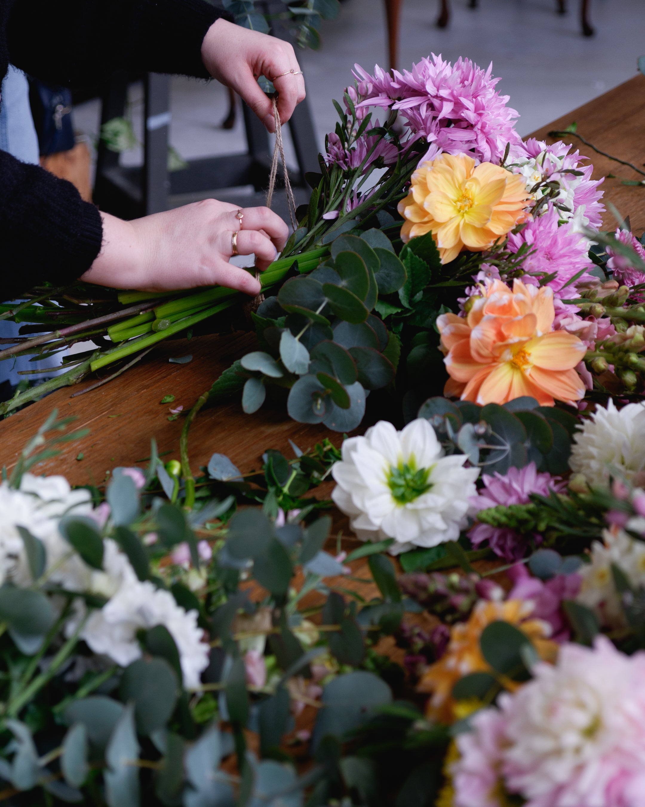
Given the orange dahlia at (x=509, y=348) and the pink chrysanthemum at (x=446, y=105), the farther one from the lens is the pink chrysanthemum.
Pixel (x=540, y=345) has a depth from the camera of 0.69 m.
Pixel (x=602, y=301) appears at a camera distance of 0.75 m.
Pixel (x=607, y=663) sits 0.48 m from the camera.
